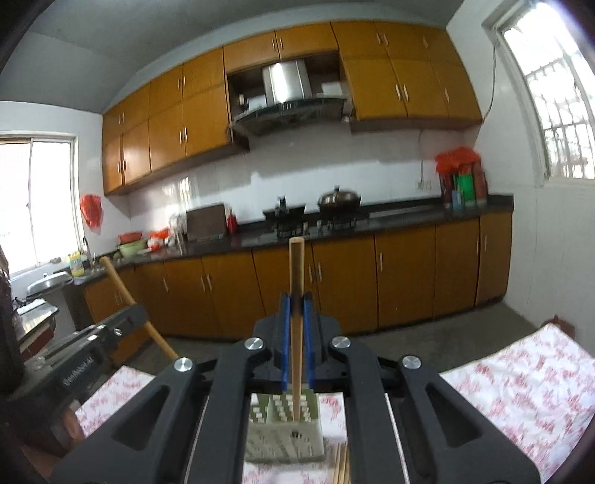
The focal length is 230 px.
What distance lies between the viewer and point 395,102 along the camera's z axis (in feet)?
4.24

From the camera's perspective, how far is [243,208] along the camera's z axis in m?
1.97

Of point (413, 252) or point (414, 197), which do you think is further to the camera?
point (414, 197)

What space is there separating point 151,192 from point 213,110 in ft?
4.04

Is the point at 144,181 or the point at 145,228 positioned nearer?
the point at 144,181

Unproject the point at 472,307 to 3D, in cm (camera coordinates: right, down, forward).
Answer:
(135.7, 49.8, 132.3)

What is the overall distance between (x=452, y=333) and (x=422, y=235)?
715mm

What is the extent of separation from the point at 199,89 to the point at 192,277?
1.50 meters

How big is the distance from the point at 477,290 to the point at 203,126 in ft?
7.93

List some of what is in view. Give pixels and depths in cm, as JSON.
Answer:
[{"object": "flatter chopstick", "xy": [296, 272], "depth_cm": 11.3}]

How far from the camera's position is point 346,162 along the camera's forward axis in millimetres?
1782

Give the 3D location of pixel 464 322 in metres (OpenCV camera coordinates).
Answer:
(1.215, 0.573, 1.242)

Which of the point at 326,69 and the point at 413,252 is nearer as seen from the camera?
the point at 413,252

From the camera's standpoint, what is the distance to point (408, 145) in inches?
65.85

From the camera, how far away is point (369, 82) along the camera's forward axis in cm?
128.5

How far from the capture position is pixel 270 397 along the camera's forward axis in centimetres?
25.9

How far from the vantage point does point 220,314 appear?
61.42 inches

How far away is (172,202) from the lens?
208.1cm
